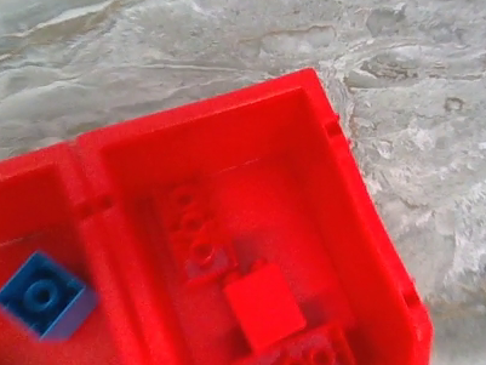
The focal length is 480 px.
Input: Compared with panning right, does panning the camera left carry more or less chance of the blue brick at pixel (44, 297) blocking the middle of the view? Return JSON.
Output: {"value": "more"}
Input: Reading the image from right to left, which do you come to first, the blue brick at pixel (44, 297) or the small red plastic brick at pixel (262, 301)? Return JSON.
Output: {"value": "the small red plastic brick"}
